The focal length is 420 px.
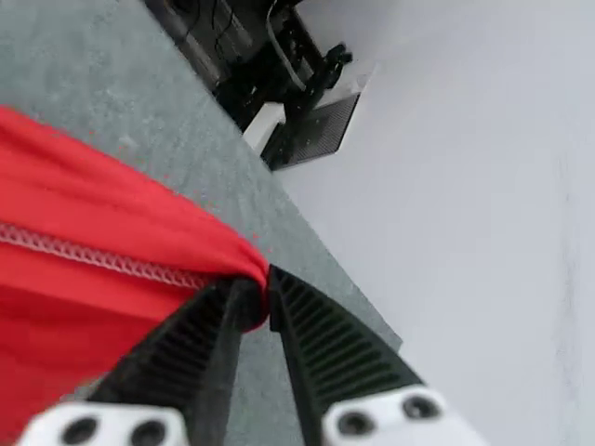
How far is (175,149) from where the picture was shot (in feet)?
1.35

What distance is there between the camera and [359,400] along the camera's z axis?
0.08 meters

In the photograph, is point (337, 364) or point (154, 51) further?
point (154, 51)

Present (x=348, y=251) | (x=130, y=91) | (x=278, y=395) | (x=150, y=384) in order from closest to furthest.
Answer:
(x=150, y=384), (x=130, y=91), (x=278, y=395), (x=348, y=251)

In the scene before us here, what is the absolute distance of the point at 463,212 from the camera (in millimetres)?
757

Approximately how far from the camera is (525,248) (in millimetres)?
644

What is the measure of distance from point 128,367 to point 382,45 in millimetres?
1415

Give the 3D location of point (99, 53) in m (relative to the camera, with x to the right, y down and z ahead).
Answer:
(-0.167, -0.142, 0.367)

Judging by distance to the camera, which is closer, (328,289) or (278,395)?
(278,395)

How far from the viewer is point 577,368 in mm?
506

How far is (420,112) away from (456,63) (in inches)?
6.77

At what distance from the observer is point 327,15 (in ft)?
5.61

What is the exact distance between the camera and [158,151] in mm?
398

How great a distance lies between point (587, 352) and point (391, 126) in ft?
2.21

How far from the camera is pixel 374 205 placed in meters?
0.91

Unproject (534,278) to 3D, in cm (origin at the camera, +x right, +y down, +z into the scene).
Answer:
(34.5, 8.7, 60.6)

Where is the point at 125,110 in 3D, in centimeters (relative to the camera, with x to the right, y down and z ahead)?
(-14.9, -9.6, 37.8)

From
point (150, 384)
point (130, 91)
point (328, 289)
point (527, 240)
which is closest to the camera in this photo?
point (150, 384)

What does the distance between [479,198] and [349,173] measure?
0.34 meters

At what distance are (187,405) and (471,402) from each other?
0.56m

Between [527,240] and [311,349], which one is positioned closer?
[311,349]

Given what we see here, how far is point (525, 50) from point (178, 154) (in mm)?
867

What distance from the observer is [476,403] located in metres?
0.54
